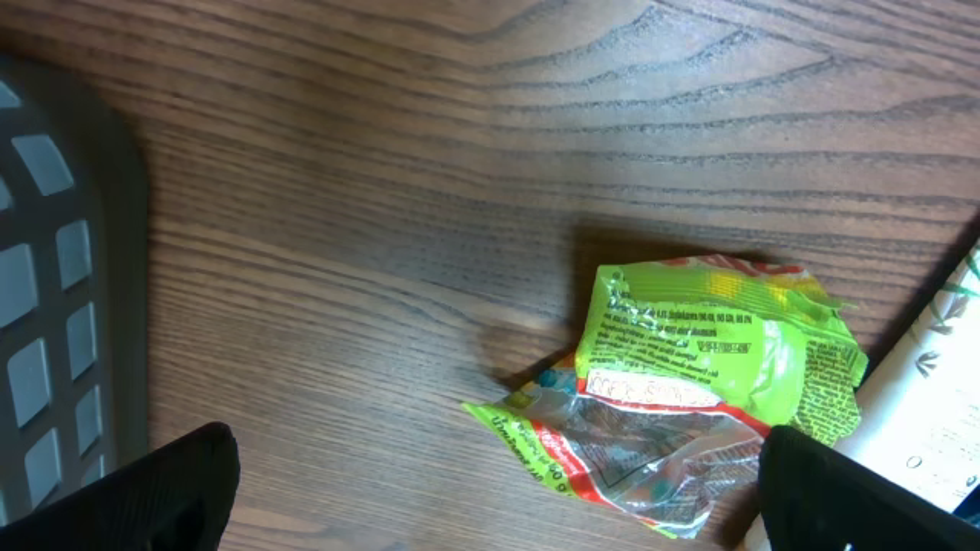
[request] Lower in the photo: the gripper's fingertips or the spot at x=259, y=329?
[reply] The gripper's fingertips
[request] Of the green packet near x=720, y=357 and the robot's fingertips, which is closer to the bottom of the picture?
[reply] The robot's fingertips
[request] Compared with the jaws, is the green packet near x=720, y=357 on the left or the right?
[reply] Right
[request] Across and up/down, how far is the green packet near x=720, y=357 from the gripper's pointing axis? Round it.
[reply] 7 centimeters to the right, then 2 centimeters down
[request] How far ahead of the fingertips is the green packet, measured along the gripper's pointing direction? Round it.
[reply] 6 centimeters
